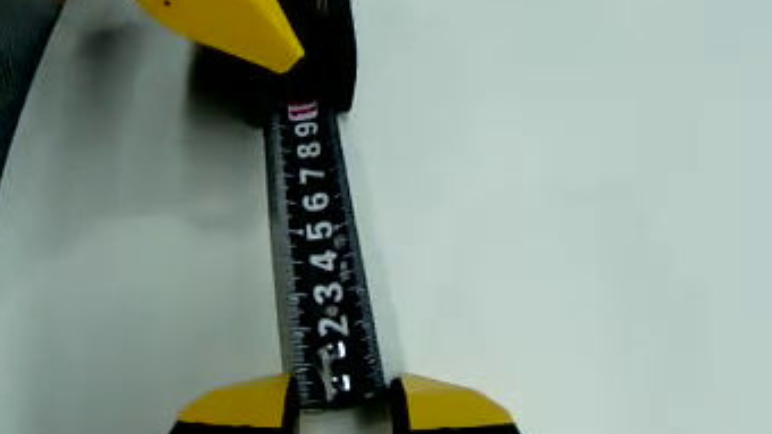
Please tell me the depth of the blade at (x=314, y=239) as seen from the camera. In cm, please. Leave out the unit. 14.0
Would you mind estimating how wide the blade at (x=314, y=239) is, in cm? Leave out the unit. 2.4
